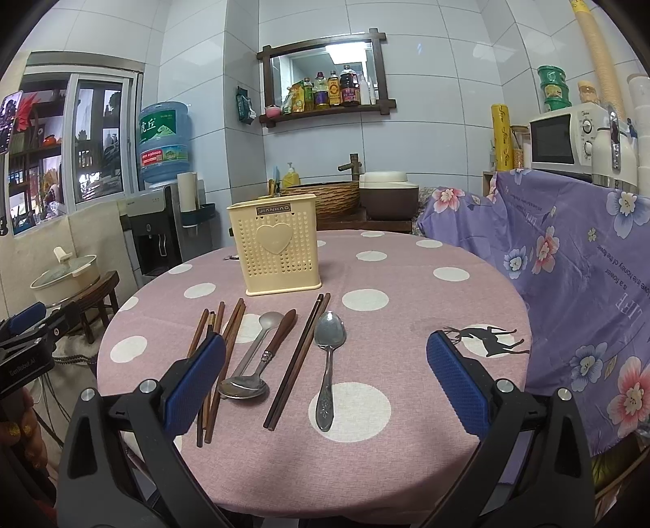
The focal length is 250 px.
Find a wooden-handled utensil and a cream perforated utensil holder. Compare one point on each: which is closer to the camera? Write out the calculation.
Wooden-handled utensil: pixel (280, 333), depth ~ 29.5 cm
Cream perforated utensil holder: pixel (276, 252), depth ~ 39.6 cm
Compare the depths: 29.5 < 39.6
Answer: wooden-handled utensil
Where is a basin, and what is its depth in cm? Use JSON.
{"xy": [325, 195], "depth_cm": 98.0}
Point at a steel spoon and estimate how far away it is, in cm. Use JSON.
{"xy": [330, 358], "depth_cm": 25.6}
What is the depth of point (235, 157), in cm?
110.1
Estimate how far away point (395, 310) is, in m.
0.336
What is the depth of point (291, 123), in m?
1.289
